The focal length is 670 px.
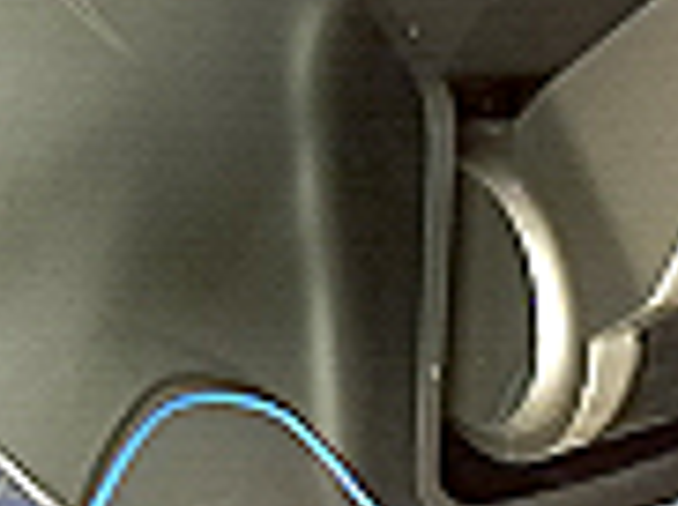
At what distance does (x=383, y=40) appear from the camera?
0.775 ft

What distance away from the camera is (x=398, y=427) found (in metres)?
0.271

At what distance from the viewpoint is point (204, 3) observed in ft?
0.767

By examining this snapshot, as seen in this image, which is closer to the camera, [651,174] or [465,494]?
[651,174]

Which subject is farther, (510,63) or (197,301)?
(510,63)

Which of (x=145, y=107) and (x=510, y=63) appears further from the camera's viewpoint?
(x=510, y=63)

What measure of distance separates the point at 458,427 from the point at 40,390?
16.3 cm

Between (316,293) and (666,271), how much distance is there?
0.406 ft

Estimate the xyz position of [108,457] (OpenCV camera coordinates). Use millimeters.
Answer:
(-88, 78, 247)

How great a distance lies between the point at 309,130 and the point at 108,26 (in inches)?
3.07

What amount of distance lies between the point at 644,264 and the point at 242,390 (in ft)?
0.499

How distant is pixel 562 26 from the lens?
0.347 metres

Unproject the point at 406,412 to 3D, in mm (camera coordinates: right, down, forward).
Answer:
(27, 65, 267)

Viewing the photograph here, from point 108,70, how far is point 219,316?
0.316 feet

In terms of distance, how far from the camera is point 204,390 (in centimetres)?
25.7

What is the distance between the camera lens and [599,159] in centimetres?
20.8

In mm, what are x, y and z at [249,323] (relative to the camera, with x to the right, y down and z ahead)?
(-35, 28, 260)

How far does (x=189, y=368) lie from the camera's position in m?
0.254

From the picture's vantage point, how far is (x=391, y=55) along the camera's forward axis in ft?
0.770

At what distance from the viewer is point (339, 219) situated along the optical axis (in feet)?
0.843
